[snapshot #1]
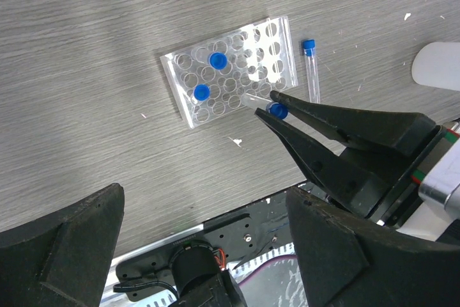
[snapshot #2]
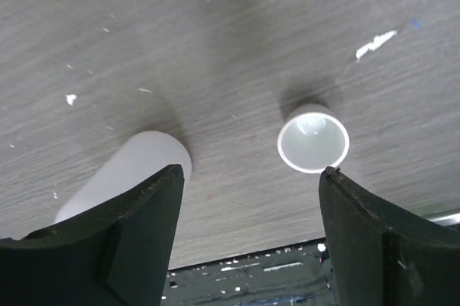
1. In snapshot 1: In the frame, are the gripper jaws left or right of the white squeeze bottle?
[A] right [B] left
B
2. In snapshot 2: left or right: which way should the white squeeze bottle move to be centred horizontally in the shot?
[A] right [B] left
A
